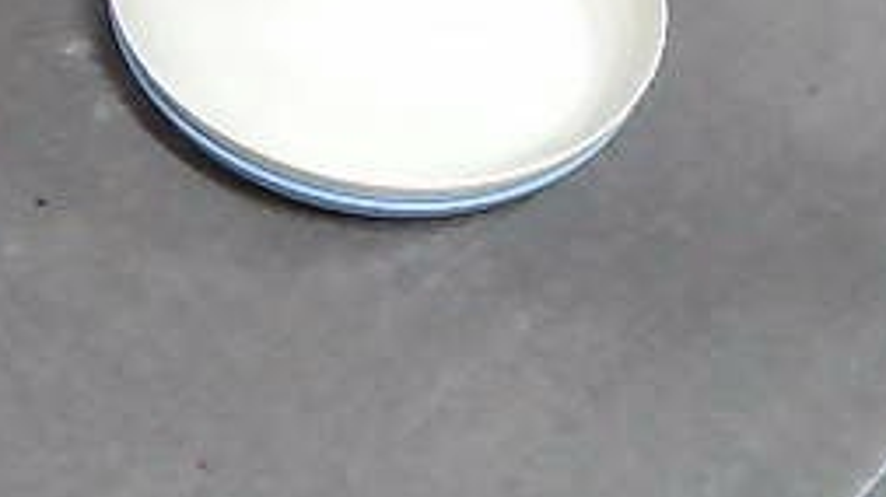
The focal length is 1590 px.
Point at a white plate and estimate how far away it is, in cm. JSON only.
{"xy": [386, 47], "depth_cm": 58.2}
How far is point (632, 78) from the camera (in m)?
0.574
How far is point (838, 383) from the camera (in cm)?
53.0
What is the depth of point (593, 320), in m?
0.532
